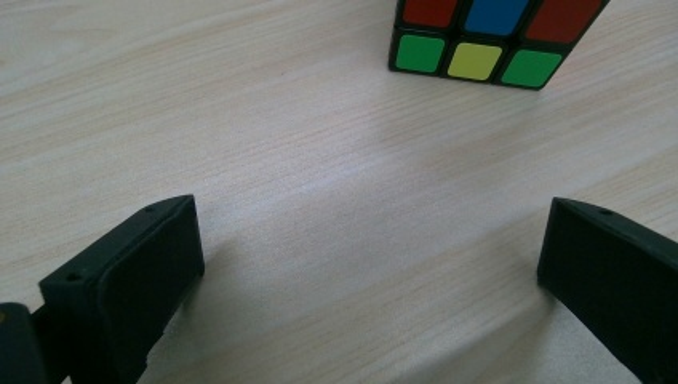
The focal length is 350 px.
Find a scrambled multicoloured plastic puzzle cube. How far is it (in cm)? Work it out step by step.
Pixel: (498, 42)
Edges: (392, 44), (574, 44)
Apparent size = 574 - 392 = 182 px
Physical size ≈ 5.6 cm
Distance from the camera = focal length · physical size / apparent size = 350 · 5.6 / 182 = 10.8 cm
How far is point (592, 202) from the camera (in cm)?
10.6
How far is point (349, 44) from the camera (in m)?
0.136
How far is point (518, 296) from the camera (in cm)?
9.4
